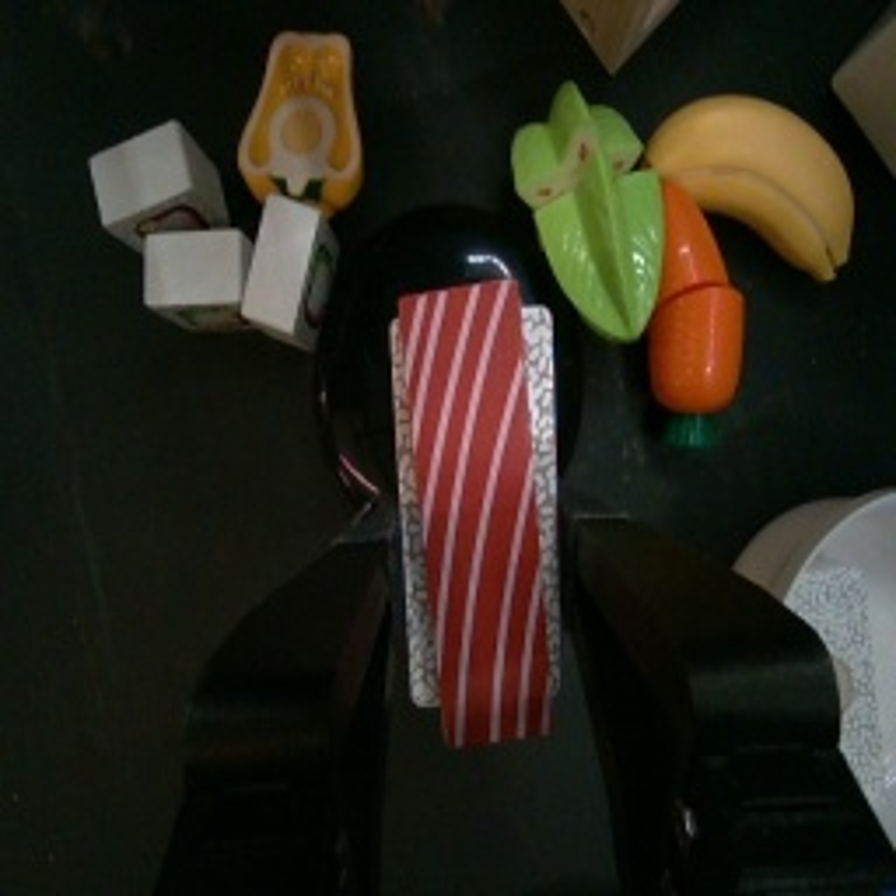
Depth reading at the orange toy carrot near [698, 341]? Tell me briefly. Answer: Close to 0.209 metres.
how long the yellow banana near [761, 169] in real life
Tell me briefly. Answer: About 0.082 metres, I think.
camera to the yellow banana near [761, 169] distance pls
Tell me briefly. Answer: 0.219 metres, roughly.
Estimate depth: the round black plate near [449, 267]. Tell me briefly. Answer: 0.230 metres.
